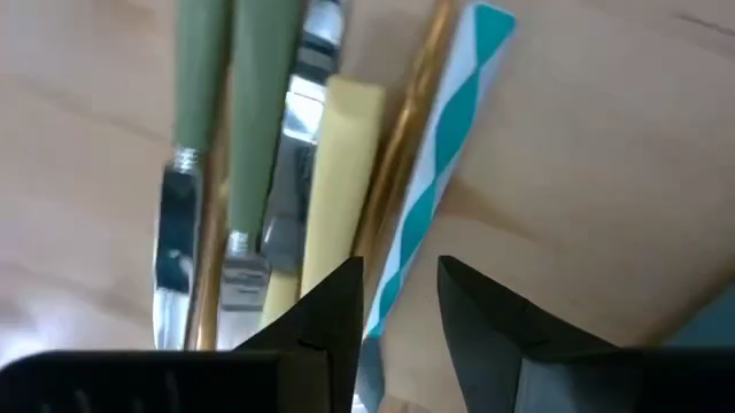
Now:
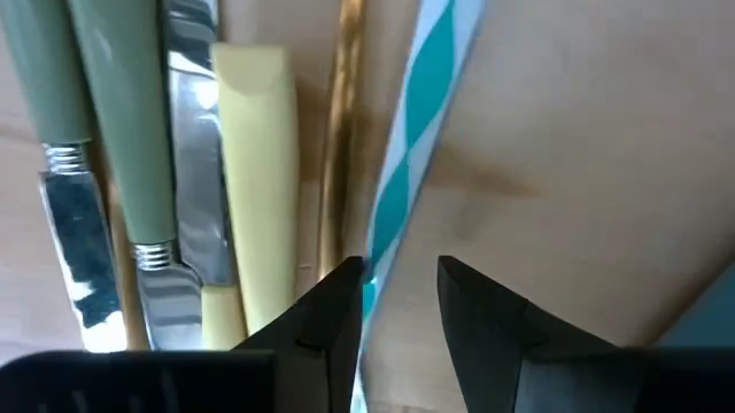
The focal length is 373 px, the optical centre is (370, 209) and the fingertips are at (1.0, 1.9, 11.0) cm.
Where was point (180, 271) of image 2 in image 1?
[255, 261]
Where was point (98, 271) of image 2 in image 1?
[182, 250]
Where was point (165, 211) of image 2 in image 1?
[258, 209]
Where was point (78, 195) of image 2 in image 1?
[186, 188]
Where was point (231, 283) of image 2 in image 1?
[295, 274]
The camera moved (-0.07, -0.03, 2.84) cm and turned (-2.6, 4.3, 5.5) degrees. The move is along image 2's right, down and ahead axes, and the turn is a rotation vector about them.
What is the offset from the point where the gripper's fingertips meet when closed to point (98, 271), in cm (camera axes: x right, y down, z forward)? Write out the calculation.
In image 1: (182, 250)
Lens distortion: small
With the camera's turn undone = (182, 250) rotated by (2.6, -4.3, -5.5) degrees = (151, 254)
Disparity in x = 151 - 98 = 53 px
Pixels from centre = 151 - 370 = -219 px
Depth = (focal length * move right - pixels from centre * move ahead) / disparity = (373 * (-0.07) - (-219) * 2.84) / 53 = (-26.11 - (-621.96)) / 53 = 595.85 / 53 = 11.2 cm
Right of the camera = (x - centre x) * depth / focal length = (98 - 370) * 11.2 / 373 = -8.2 cm
Down from the camera = (y - centre y) * depth / focal length = (271 - 209) * 11.2 / 373 = 1.9 cm
Offset = (right, down, depth) - fingertips = (-8.2, 1.9, 11.2) - (1.0, 1.9, 11.0) = (-9.2, 0.0, 0.2) cm
Between the fingers? no
